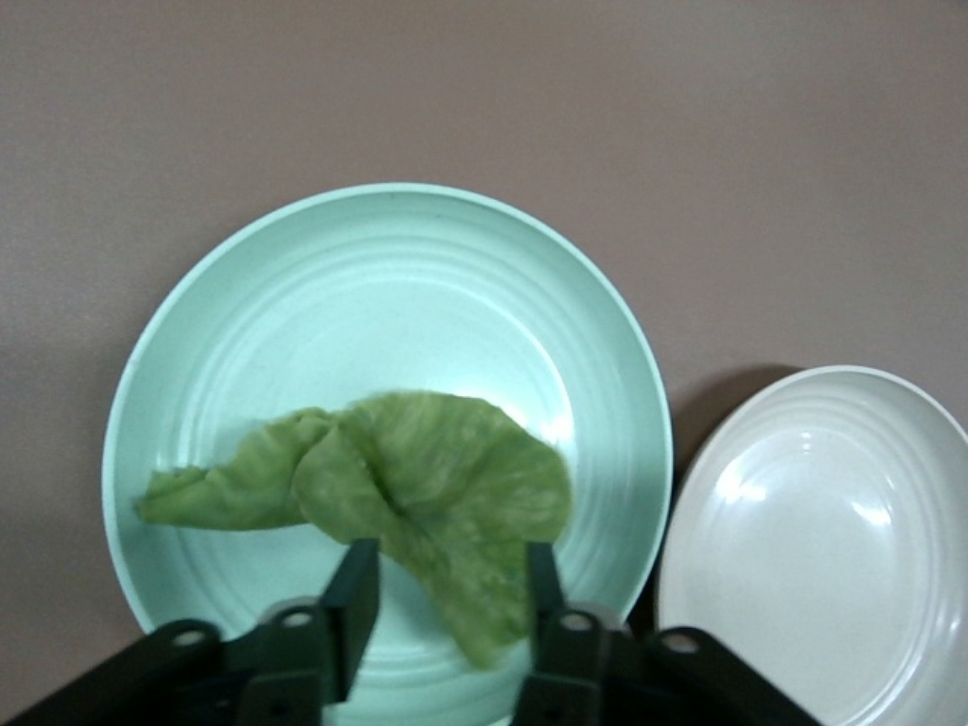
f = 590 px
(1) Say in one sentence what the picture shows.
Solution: A green lettuce leaf lies on a mint-green plate beside an empty white dish, with a black gripper reaching in from the bottom edge.
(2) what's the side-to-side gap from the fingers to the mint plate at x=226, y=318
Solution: Left by 81 mm
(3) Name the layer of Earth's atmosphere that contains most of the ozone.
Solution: Most of the ozone is in the stratosphere.
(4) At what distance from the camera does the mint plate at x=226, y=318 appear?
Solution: 203 mm
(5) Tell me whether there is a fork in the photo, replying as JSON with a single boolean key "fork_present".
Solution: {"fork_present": false}
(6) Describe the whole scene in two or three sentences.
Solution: A mint-green plate with raised rings sits on a plain brownish surface, holding a piece of leafy lettuce. To its right is an empty, glossy white dish that is partly cut off by the edge of the frame. Two dark gripper fingers extend in from the bottom, close to the leaf.
